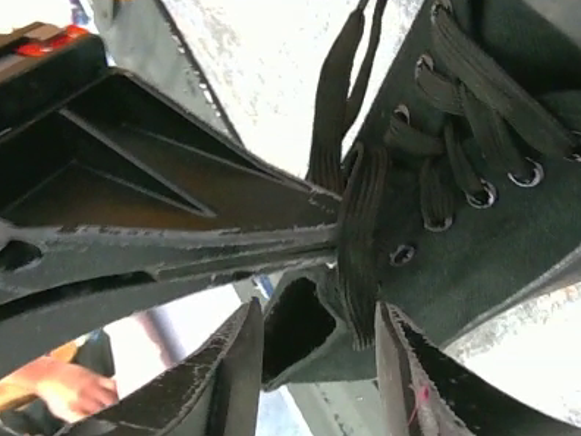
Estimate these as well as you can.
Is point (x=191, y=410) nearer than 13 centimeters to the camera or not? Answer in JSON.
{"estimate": true}
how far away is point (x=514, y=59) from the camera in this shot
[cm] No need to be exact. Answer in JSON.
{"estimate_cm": 13}
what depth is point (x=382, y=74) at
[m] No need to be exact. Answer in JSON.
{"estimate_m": 0.23}
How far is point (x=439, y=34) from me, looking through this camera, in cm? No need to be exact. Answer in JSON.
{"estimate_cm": 14}
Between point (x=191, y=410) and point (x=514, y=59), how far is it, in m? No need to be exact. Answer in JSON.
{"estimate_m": 0.10}
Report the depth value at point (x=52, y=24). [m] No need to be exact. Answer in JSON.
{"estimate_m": 0.16}
